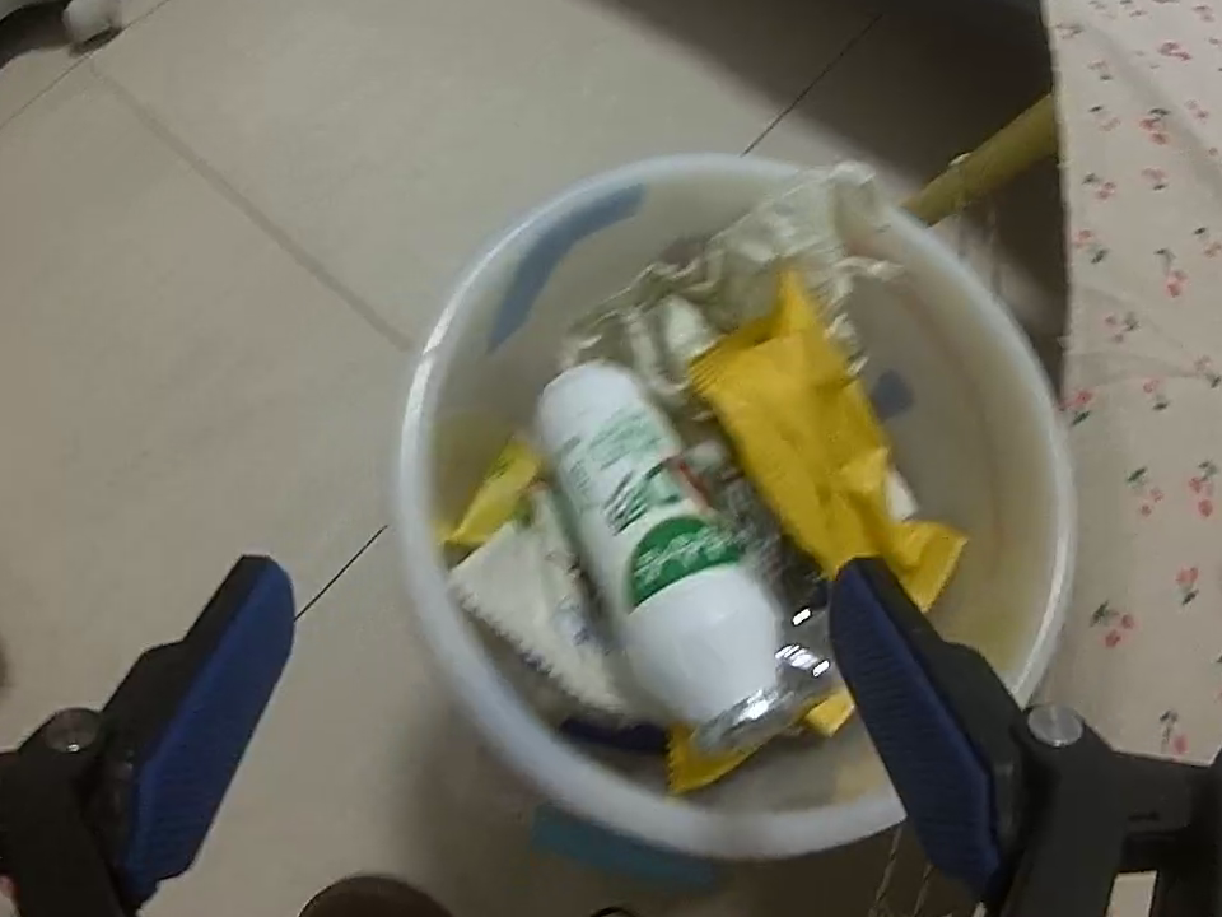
- Is a left pan the correct fix for the yellow wrapper at pixel x=798, y=420 being off-centre?
- No
- Should a person facing the camera turn right to look at the white bin at pixel x=961, y=392?
- No
